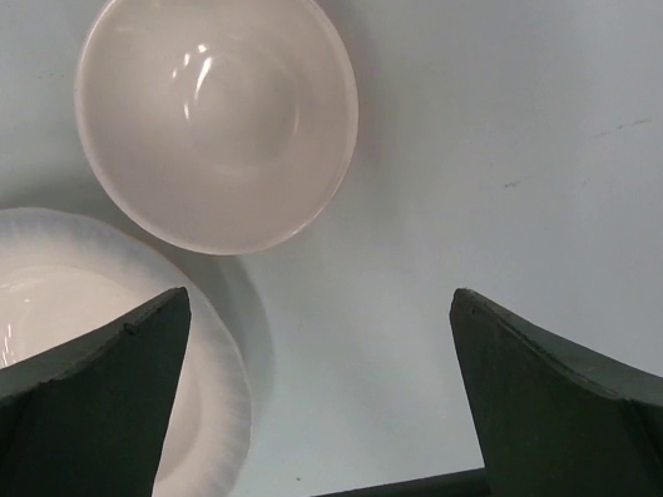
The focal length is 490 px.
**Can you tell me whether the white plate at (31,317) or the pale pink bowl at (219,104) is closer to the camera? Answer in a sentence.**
The nearer one is the pale pink bowl.

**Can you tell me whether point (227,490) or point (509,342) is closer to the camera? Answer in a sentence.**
The nearer one is point (509,342).

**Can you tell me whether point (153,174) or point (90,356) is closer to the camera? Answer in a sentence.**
The nearer one is point (90,356).

